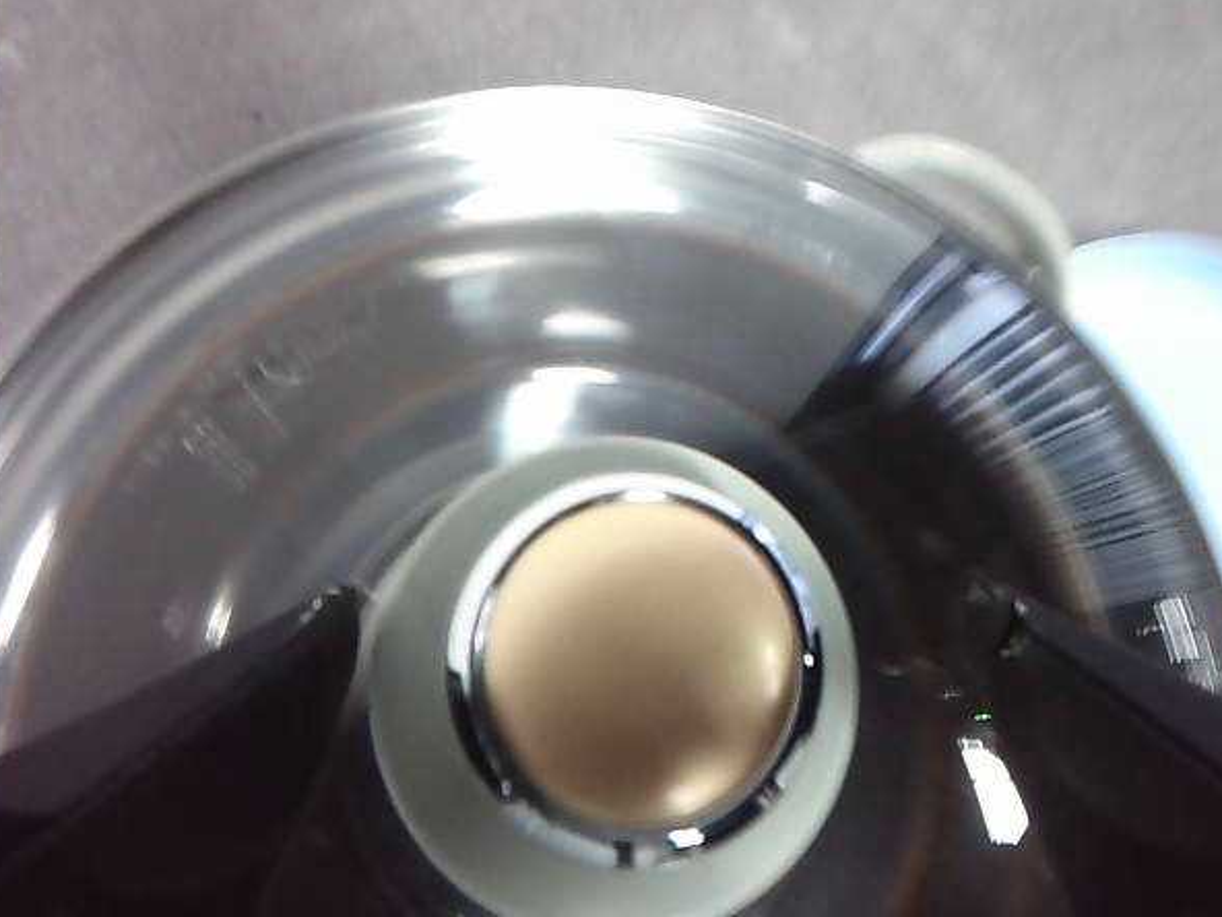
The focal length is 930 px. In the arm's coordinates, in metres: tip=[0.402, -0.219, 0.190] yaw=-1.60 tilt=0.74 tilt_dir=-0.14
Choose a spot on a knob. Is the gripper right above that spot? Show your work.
Knob: pixel (636, 647)
Where the gripper would land: (661, 611)
Gap right in the image ≈ -0.005 m
Gap up in the image ≈ -0.007 m
Image right, in the arm's axes = (cos(yaw), sin(yaw)) = (cos(-1.60), sin(-1.60)) = (-0.029, -1.000)
Image up, in the arm's axes = (-sin(yaw), cos(yaw)) = (1.000, -0.029)
Move = gap right × image right + gap up × image up = -0.005 × (-0.029, -1.000) + (-0.007) × (1.000, -0.029) = (-0.007, 0.005) m
New position = tip + move = (0.402, -0.219) + (-0.007, 0.005) = (0.395, -0.214) m
Length of the move = √((-0.007)² + 0.005²) = 0.009 m
Lined up (within 0.02 m)? 0.009 < 0.02, so yes
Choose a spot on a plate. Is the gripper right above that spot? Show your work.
Plate: pixel (1206, 401)
Where the gripper would land: (661, 611)
Gap right in the image ≈ 0.226 m
Gap up in the image ≈ 0.115 m
Image right, in the arm's axes = (cos(yaw), sin(yaw)) = (cos(-1.60), sin(-1.60)) = (-0.029, -1.000)
Image up, in the arm's axes = (-sin(yaw), cos(yaw)) = (1.000, -0.029)
Move = gap right × image right + gap up × image up = 0.226 × (-0.029, -1.000) + 0.115 × (1.000, -0.029) = (0.108, -0.229) m
New position = tip + move = (0.402, -0.219) + (0.108, -0.229) = (0.510, -0.448) m
Length of the move = √(0.108² + (-0.229)²) = 0.253 m
Lined up (within 0.02 m)? 0.253 ≥ 0.02, so no
